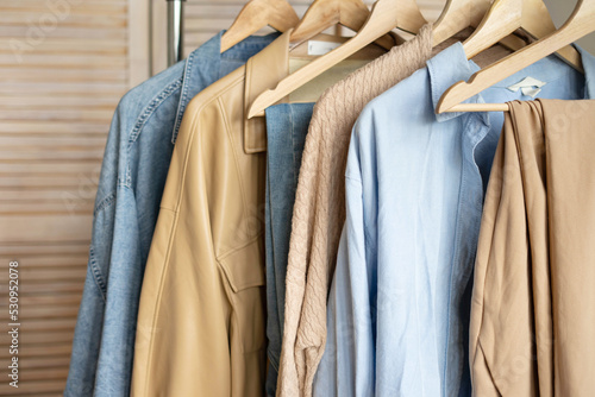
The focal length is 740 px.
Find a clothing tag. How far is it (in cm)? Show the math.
Position in the image: (528, 87)
Edges: (508, 88), (546, 83)
Apparent span = sqrt((546 - 508)^2 + (88 - 83)^2) = 38 px
Real span ≈ 3.6 cm
Distance = focal length * real span / apparent span = 740 * 3.6 / 38 = 70.1 cm
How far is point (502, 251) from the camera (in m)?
0.58
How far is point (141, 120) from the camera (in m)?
0.72
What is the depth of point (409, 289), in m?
0.60
